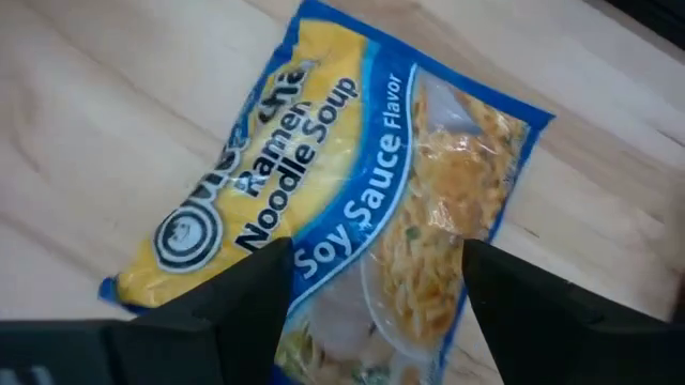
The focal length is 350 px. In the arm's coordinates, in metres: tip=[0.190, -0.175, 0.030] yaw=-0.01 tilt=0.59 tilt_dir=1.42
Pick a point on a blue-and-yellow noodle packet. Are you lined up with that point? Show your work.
Blue-and-yellow noodle packet: at (343, 203)
Going straight down, the gripper lands at: (377, 253)
Error right in the picture ≈ -0.012 m
Error up in the picture ≈ 0.016 m
Picture right, in the arm's axes = (cos(yaw), sin(yaw)) = (cos(-0.01), sin(-0.01)) = (1.000, -0.010)
Picture up, in the arm's axes = (-sin(yaw), cos(yaw)) = (0.010, 1.000)
Move = error right · picture right + error up · picture up = -0.012 · (1.000, -0.010) + 0.016 · (0.010, 1.000) = (-0.012, 0.016) m
New position = tip + move = (0.190, -0.175) + (-0.012, 0.016) = (0.178, -0.159) m
Distance to move = √((-0.012)² + 0.016²) = 0.02000 m
Lined up (within 0.02 m)? 0.02000 ≥ 0.02, so no
